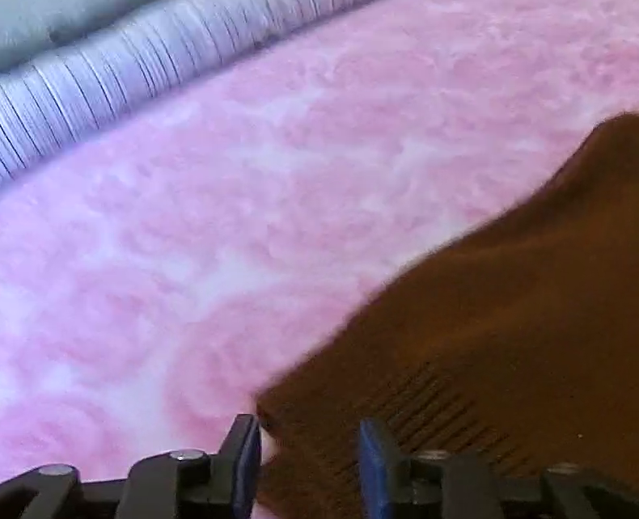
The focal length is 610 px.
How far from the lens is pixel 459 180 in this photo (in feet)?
1.17

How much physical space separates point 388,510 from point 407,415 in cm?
7.9

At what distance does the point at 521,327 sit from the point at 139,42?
0.65 metres

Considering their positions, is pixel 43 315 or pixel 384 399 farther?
pixel 43 315

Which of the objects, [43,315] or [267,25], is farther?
[267,25]

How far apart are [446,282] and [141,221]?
293 millimetres

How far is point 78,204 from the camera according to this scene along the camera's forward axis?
1.711 ft

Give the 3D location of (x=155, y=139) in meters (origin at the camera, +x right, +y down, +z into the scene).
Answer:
(-0.170, -0.126, 0.601)

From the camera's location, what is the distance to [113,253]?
1.372 ft

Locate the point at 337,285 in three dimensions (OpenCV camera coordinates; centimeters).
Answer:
(0.9, 1.3, 30.3)

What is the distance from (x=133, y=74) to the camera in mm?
689

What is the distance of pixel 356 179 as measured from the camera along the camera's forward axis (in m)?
0.40

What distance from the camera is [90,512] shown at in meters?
0.09

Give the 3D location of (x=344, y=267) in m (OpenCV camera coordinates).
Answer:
(0.013, 0.004, 0.314)

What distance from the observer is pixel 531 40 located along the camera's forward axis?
21.14 inches

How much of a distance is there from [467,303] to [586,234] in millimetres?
66

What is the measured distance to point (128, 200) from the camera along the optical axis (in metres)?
0.49

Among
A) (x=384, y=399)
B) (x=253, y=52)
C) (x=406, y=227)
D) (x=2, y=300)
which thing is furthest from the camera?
(x=253, y=52)

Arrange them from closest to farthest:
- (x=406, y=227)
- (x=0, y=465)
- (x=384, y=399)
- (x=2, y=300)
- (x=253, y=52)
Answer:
(x=384, y=399), (x=0, y=465), (x=406, y=227), (x=2, y=300), (x=253, y=52)

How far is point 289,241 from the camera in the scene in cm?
35.6

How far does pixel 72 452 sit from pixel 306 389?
13.3 centimetres

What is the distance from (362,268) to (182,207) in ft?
0.63

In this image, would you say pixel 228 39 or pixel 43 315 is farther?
pixel 228 39
